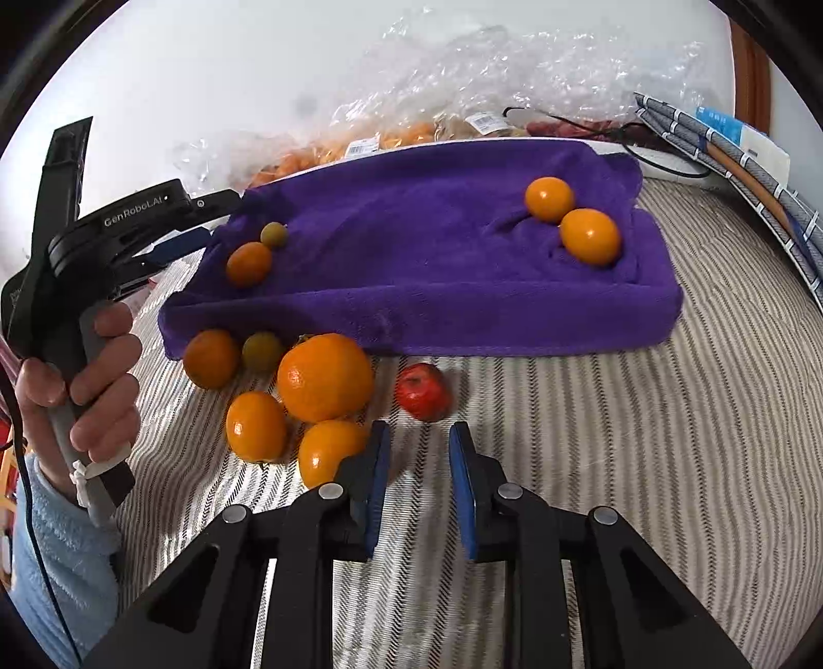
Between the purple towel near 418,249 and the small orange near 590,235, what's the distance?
The vector from the purple towel near 418,249 to the small orange near 590,235 has a length of 111 mm.

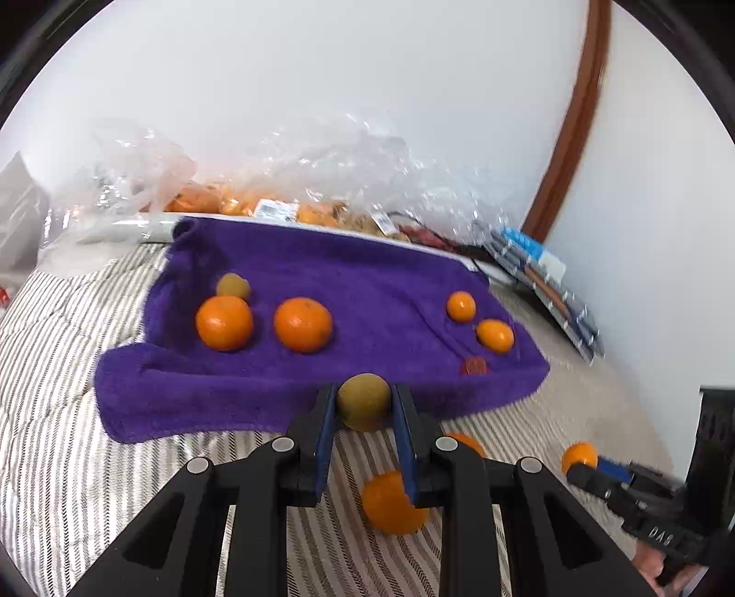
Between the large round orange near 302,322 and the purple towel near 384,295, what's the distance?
The vector from the large round orange near 302,322 to the purple towel near 384,295 has a length of 129 mm.

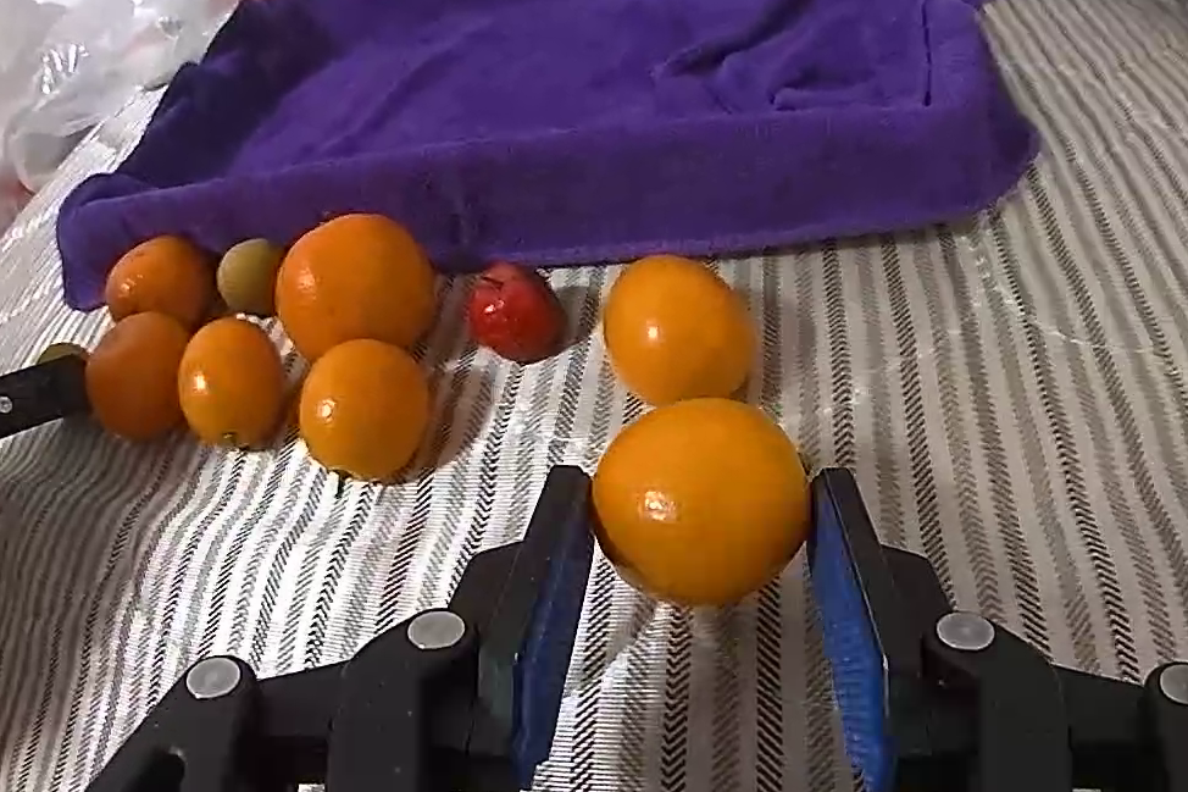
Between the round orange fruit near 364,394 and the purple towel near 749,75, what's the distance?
The vector from the round orange fruit near 364,394 to the purple towel near 749,75 has a length of 167 mm.

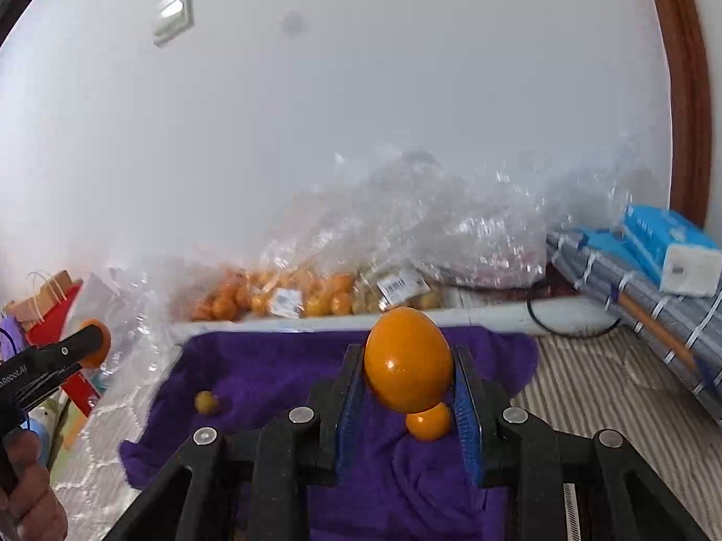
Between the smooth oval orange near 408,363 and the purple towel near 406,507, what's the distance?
The vector from the smooth oval orange near 408,363 to the purple towel near 406,507 has a length of 154 mm.

